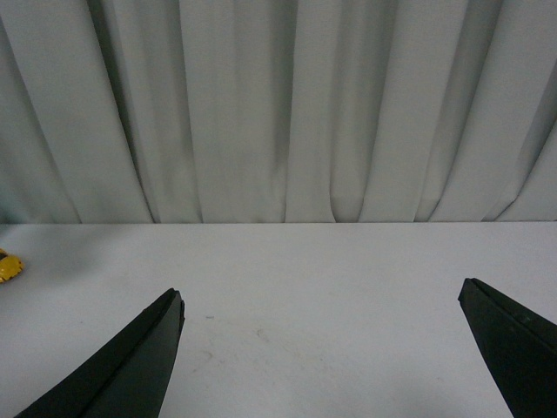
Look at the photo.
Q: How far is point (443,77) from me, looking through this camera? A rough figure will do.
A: Roughly 0.43 m.
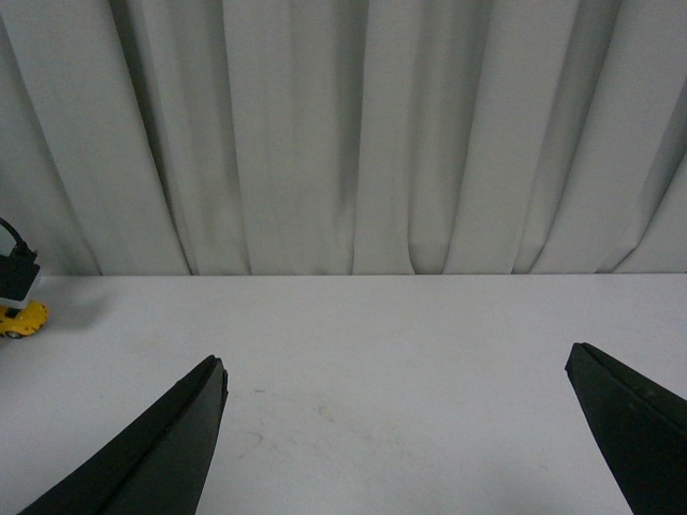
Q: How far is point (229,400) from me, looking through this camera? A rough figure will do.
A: Roughly 0.41 m.
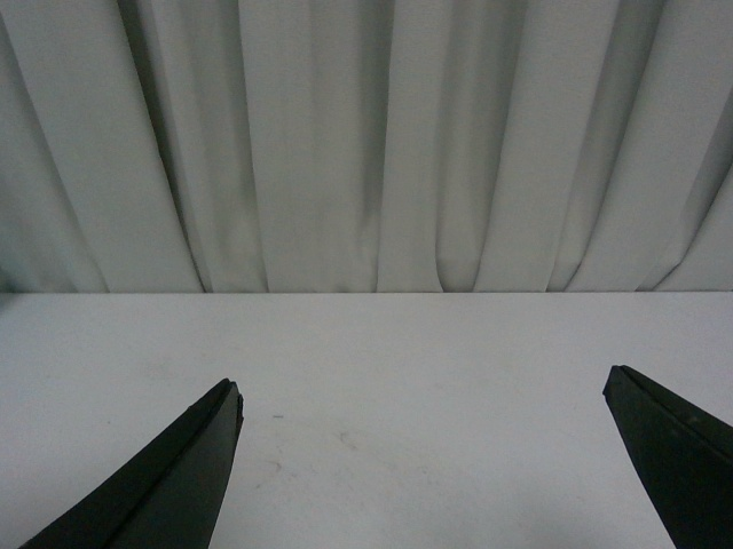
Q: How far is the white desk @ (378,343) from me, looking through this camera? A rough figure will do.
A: Roughly 0.52 m.
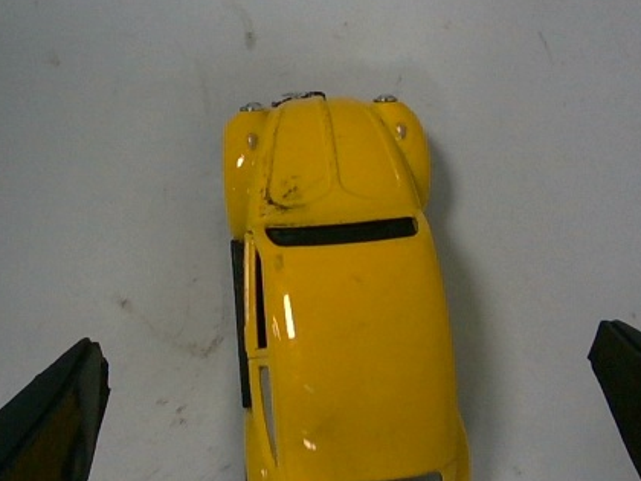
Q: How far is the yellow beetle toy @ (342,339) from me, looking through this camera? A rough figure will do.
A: Roughly 0.11 m.
